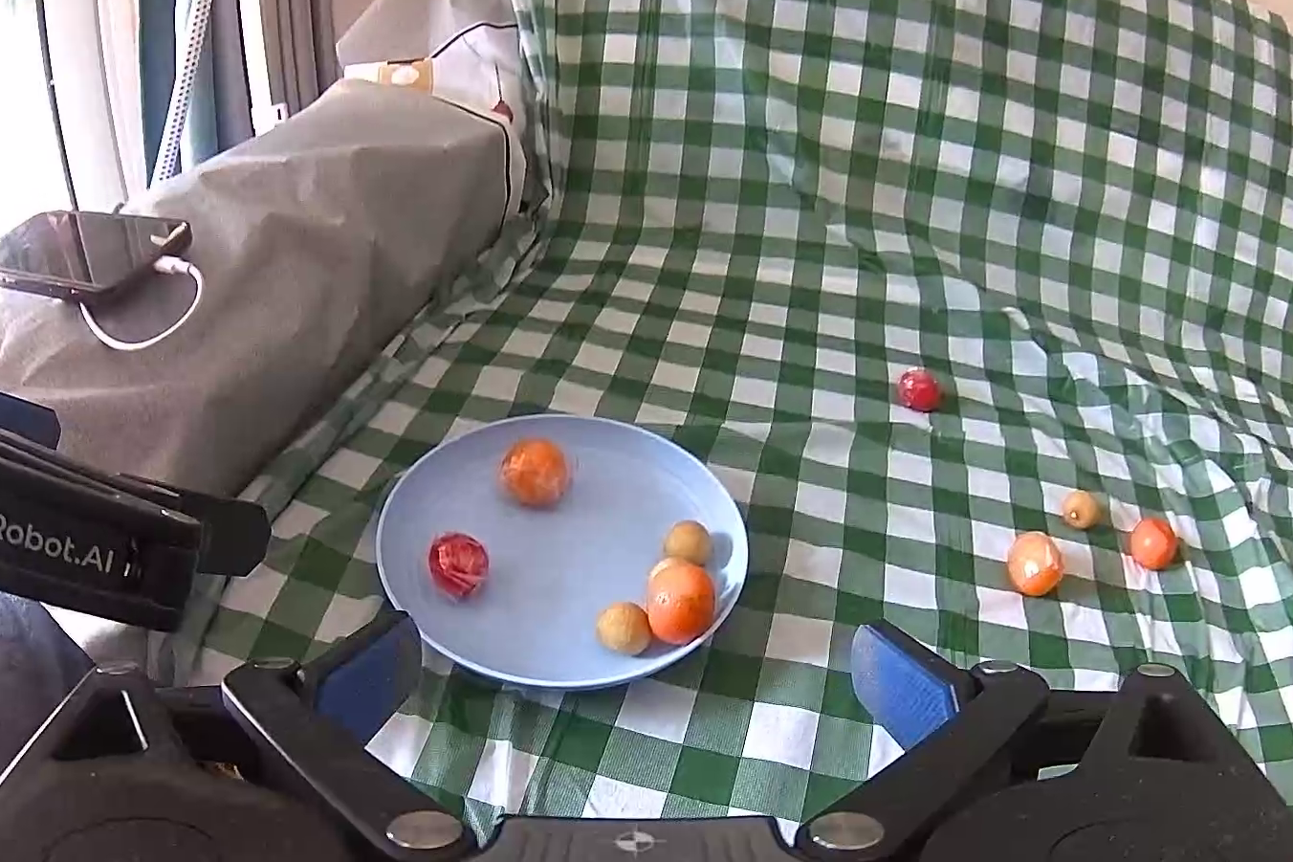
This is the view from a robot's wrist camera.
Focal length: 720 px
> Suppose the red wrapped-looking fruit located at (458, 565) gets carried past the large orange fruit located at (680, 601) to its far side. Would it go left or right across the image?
right
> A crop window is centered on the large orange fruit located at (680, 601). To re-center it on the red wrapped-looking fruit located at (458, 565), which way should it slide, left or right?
left
